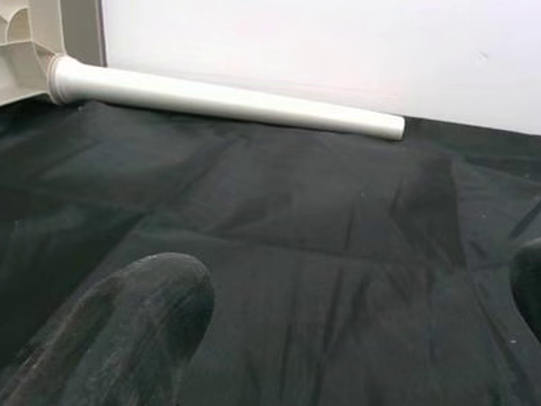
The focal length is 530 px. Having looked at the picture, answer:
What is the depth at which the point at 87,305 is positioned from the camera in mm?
76

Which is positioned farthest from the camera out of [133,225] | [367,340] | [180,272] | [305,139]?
[305,139]

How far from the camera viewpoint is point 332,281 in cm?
28.0

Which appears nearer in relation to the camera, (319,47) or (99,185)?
(99,185)

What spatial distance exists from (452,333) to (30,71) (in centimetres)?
50.6

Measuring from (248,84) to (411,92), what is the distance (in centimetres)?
19.4

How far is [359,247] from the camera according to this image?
32.1 cm

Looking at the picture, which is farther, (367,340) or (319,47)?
(319,47)

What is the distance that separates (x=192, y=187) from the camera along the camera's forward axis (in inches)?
15.78

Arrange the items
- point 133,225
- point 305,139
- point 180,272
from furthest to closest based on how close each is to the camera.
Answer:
point 305,139 → point 133,225 → point 180,272

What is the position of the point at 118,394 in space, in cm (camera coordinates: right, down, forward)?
(-1.8, 2.3, 6.6)

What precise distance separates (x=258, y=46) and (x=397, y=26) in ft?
0.531

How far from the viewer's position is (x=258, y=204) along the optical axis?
0.376 m

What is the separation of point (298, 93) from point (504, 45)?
0.238 metres

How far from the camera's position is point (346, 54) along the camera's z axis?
60.7cm

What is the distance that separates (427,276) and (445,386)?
9.1 cm

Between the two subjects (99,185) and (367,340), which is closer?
(367,340)

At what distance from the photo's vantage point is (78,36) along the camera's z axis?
2.120 ft

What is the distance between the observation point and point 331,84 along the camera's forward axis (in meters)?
0.622

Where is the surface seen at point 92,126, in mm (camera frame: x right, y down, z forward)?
(-169, -73, 527)

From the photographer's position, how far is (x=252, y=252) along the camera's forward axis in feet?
1.009

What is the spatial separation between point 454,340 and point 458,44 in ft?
1.430

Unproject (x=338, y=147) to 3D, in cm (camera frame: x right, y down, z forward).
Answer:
(6.6, -5.4, 51.6)
